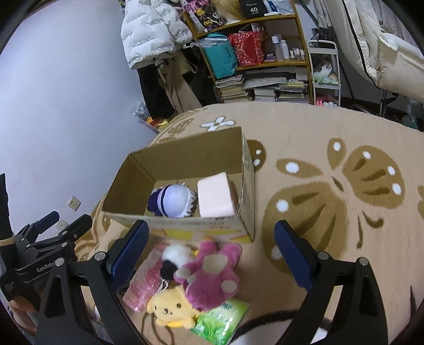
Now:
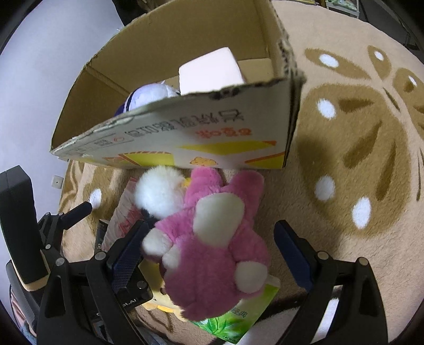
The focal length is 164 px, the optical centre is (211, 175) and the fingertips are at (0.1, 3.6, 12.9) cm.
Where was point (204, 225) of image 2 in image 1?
[207, 266]
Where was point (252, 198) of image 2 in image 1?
[232, 257]
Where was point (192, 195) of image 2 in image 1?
[201, 254]
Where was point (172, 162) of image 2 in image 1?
[191, 237]
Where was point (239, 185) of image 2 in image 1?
[226, 251]
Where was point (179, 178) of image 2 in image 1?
[191, 251]
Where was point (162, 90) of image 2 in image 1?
[184, 192]
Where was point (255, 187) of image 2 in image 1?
[233, 252]
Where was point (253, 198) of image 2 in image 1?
[232, 257]
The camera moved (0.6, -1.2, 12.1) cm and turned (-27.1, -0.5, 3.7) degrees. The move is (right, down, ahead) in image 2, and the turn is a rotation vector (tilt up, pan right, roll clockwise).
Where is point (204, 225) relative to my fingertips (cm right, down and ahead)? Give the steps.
In image 1: (207, 266)
Lens distortion: too large to triangulate
Depth by eye ≈ 9.4 cm
Right of the camera = (x - centre x) × depth / focal length = (204 - 211) × 9.4 / 164 = -0.4 cm
Down from the camera = (y - centre y) × depth / focal length = (225 - 175) × 9.4 / 164 = 2.9 cm
Offset = (right, down, depth) - fingertips = (-0.4, 2.9, 9.4) - (0.1, 3.6, 12.9) = (-0.5, -0.7, -3.5) cm
Between the fingers? maybe
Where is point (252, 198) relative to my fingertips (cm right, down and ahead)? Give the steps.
In image 1: (232, 257)
Lens distortion: too large to triangulate
Depth by eye ≈ 11.3 cm
Right of the camera = (x - centre x) × depth / focal length = (252 - 211) × 11.3 / 164 = 2.8 cm
Down from the camera = (y - centre y) × depth / focal length = (198 - 175) × 11.3 / 164 = 1.6 cm
Offset = (right, down, depth) - fingertips = (2.8, 1.6, 11.3) - (0.1, 3.6, 12.9) = (2.7, -2.0, -1.6) cm
Between the fingers? no
